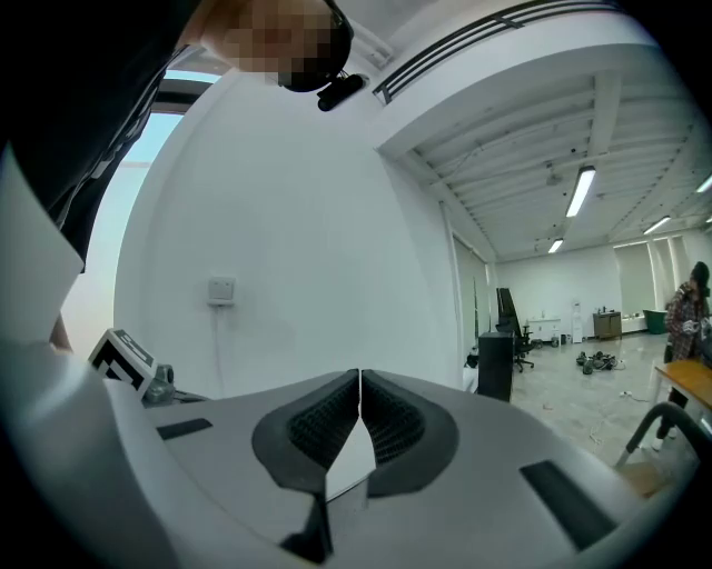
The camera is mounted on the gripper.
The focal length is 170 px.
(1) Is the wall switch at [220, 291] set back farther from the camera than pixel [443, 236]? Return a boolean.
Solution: False
